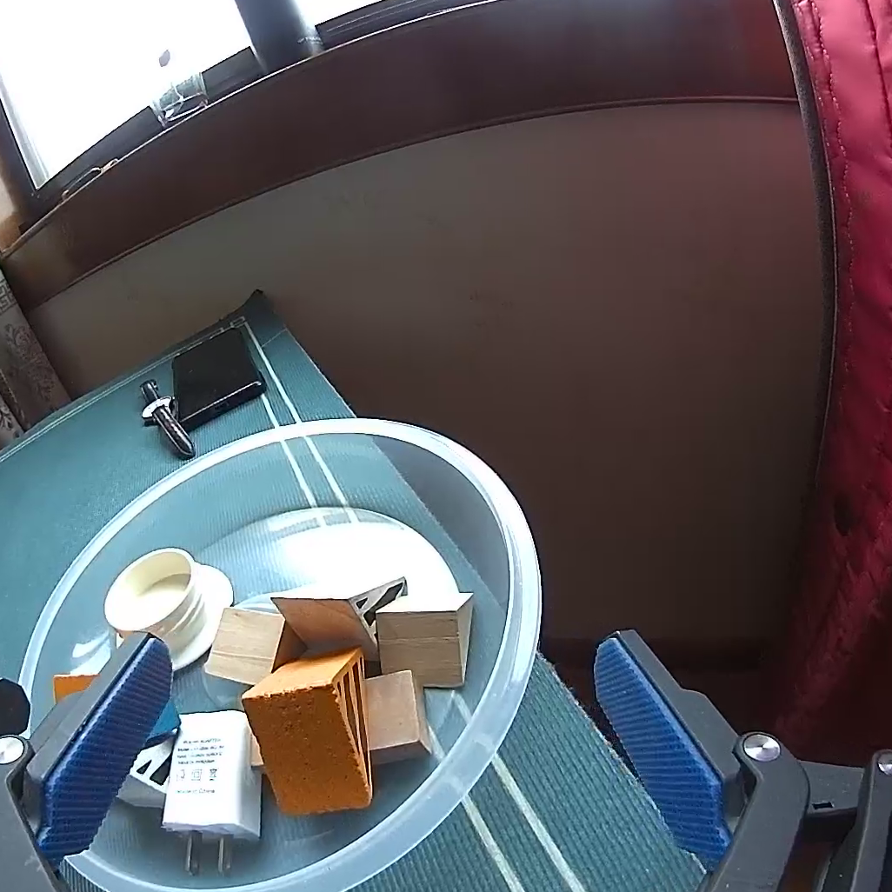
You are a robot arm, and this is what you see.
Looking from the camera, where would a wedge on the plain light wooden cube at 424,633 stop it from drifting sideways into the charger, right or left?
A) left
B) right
A) left
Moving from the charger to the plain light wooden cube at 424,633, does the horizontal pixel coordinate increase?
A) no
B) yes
B) yes
